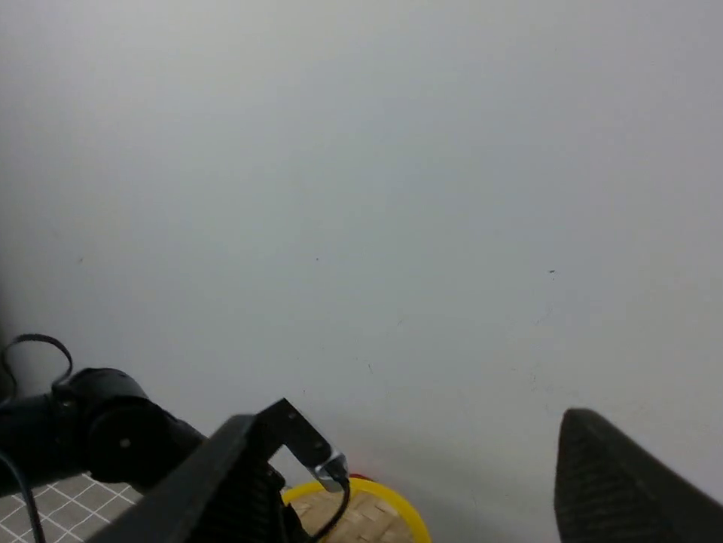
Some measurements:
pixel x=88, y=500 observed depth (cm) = 101
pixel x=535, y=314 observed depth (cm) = 63
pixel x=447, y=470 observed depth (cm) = 78
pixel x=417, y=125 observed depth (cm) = 61
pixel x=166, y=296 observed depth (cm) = 92
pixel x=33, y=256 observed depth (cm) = 105
